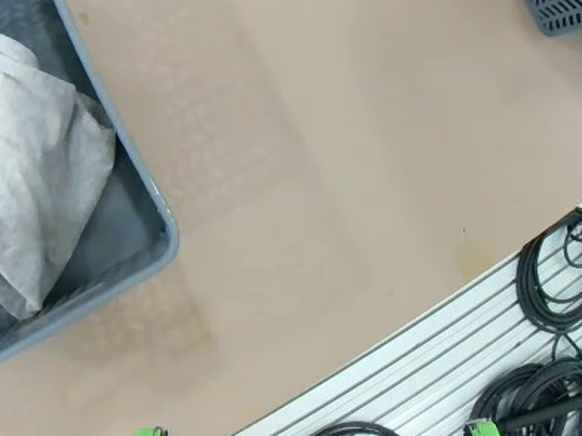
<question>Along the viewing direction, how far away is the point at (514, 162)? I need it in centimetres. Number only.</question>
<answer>53.8</answer>
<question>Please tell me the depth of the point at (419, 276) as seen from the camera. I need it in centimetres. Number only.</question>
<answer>52.1</answer>
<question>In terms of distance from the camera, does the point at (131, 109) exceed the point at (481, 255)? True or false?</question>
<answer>false</answer>
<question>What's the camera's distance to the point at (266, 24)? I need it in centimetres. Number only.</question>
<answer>47.9</answer>
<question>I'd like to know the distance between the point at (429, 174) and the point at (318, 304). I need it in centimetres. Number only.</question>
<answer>16.9</answer>
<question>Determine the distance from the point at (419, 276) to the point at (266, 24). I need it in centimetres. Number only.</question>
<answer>28.5</answer>
